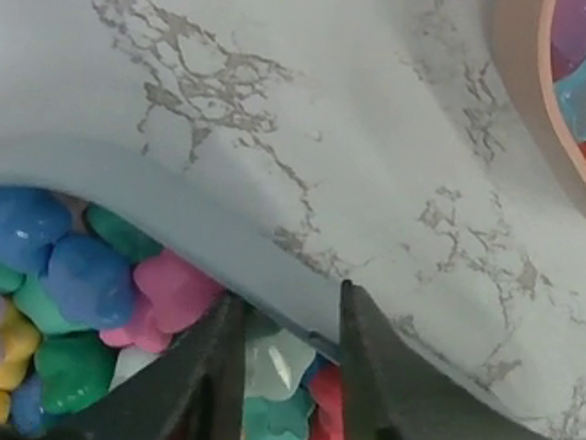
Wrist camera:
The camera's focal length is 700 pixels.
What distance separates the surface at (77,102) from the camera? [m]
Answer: 0.172 metres
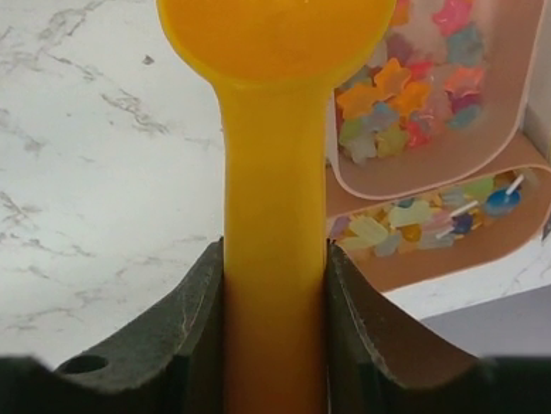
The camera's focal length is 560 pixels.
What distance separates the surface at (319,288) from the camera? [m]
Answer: 0.115 metres
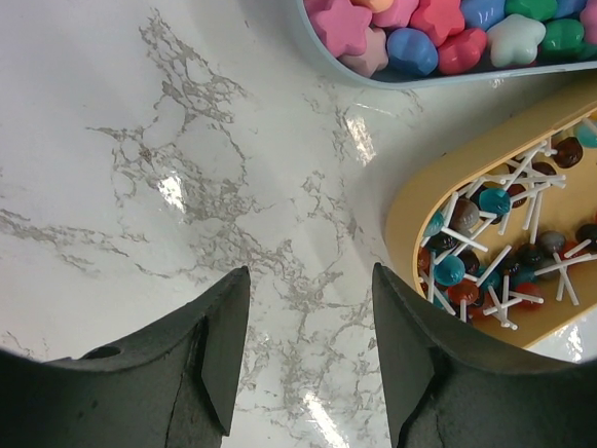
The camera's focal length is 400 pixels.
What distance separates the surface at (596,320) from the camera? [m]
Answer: 0.265 metres
